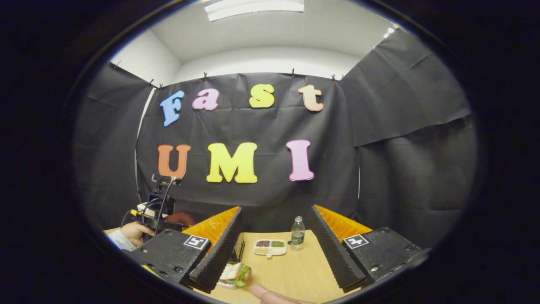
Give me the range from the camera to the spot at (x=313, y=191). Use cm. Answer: 86.3 cm
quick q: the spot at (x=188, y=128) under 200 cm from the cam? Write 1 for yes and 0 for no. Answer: 1
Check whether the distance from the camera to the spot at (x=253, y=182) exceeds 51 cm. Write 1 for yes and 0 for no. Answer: 1
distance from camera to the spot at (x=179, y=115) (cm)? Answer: 89.7 cm
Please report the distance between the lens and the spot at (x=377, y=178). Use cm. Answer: 61.7 cm
